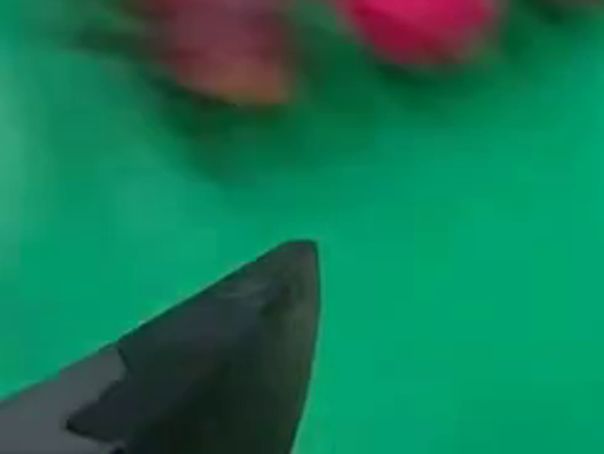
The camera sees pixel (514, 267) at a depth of 303 mm.
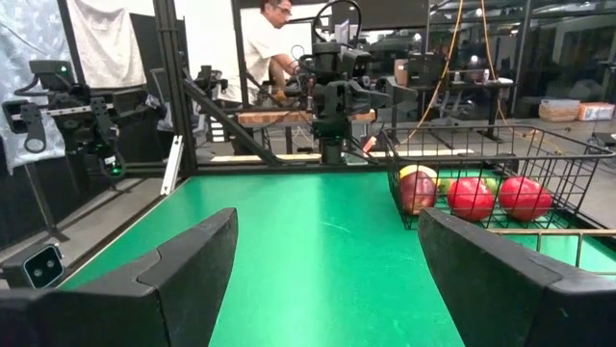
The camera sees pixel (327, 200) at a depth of 606 mm.
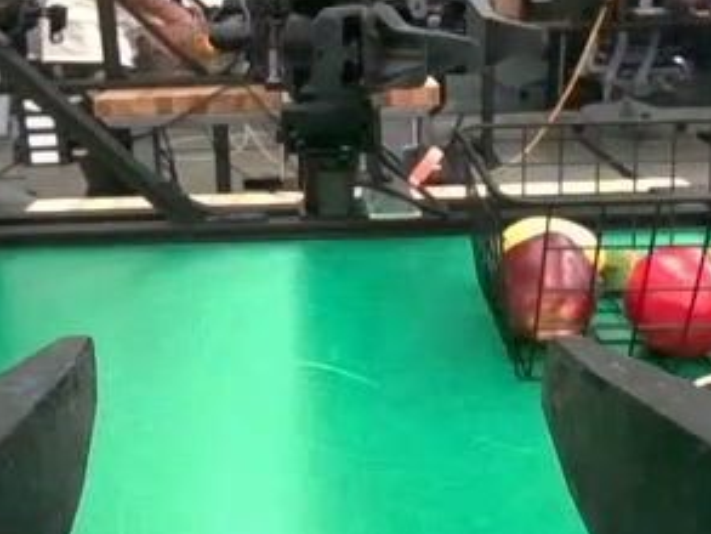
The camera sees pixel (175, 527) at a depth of 367 mm.
